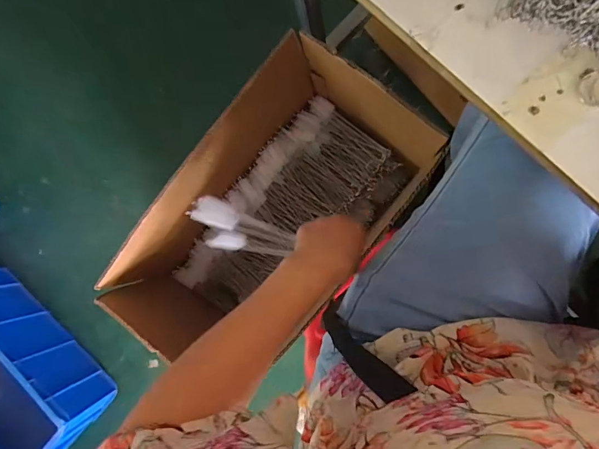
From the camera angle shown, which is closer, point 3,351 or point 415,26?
point 415,26

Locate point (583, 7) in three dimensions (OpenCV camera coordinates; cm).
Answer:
(17.7, -13.6, 25.8)

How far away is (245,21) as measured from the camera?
1.10 meters

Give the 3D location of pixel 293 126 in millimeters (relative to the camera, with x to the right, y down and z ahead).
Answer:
(-13, -204, 832)

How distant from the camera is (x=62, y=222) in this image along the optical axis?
112.5 cm

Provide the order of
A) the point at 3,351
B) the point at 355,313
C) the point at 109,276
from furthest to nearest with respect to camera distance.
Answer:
the point at 3,351, the point at 109,276, the point at 355,313

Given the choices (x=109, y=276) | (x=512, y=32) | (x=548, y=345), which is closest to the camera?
(x=512, y=32)

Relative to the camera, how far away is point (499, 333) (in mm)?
330

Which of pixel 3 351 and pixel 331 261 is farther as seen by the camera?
pixel 3 351

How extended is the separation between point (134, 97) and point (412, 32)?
2.899 ft

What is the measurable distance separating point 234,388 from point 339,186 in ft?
1.88

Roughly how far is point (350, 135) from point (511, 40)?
0.55 meters

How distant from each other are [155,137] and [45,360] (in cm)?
63.3

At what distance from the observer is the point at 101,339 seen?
1089 millimetres

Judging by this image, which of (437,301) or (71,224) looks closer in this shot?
(437,301)

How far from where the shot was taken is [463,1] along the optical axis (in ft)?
0.97

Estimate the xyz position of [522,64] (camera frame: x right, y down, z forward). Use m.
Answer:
(0.159, -0.114, 0.292)

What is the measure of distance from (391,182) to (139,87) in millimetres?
674

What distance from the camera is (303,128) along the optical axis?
2.754 feet

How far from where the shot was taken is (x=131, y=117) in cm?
101.1

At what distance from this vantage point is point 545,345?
0.32 m

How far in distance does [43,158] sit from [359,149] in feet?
3.10

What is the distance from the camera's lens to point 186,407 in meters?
0.31
